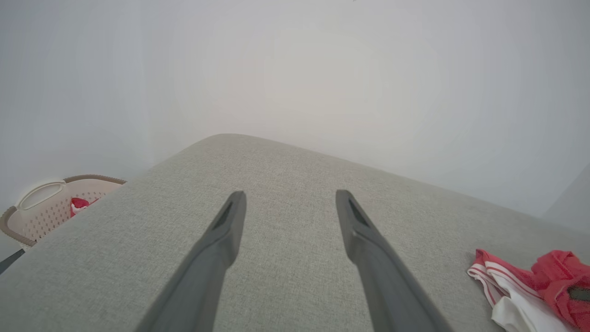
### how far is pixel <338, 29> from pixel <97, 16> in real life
Roughly 63.1 cm.

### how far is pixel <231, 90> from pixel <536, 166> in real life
Roughly 93.9 cm.

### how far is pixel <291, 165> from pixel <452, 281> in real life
Roughly 29.9 cm.

